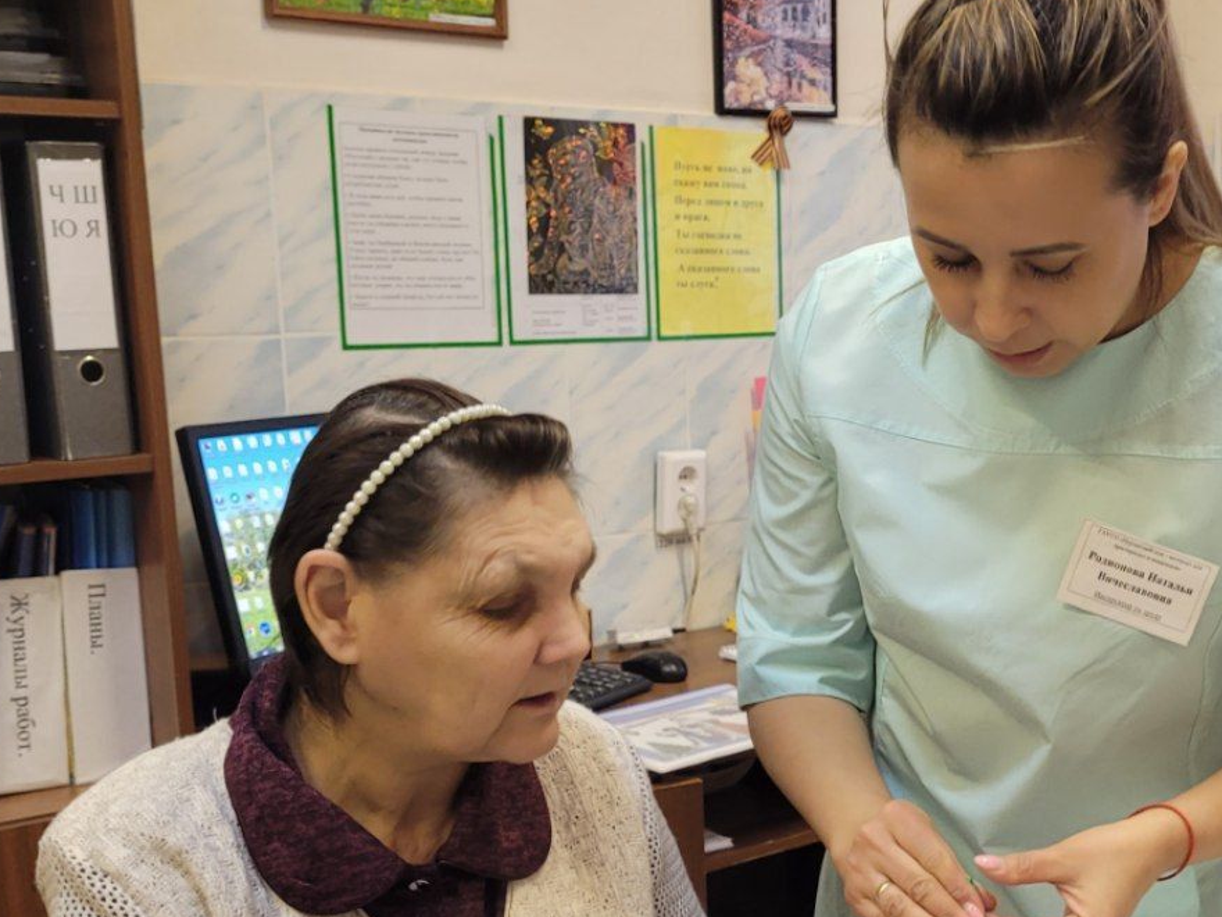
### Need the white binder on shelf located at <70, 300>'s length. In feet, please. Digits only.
1.0

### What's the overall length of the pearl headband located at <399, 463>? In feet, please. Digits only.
0.5

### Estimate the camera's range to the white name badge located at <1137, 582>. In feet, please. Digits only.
5.9

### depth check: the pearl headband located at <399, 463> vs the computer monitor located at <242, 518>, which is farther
computer monitor

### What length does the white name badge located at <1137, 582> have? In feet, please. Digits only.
0.3

